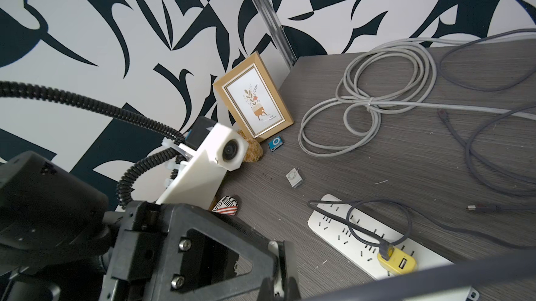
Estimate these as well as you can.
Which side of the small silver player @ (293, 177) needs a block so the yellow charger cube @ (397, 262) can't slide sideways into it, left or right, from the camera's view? Right.
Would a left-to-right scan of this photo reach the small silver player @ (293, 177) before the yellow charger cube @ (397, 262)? Yes.
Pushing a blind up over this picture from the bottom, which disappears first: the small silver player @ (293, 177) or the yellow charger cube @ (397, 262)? The yellow charger cube.
